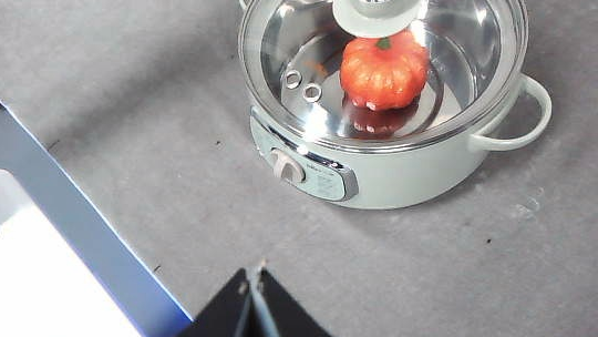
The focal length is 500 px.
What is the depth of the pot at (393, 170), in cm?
40.8
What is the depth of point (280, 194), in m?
0.54
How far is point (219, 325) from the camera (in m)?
0.10
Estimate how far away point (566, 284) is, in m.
0.45
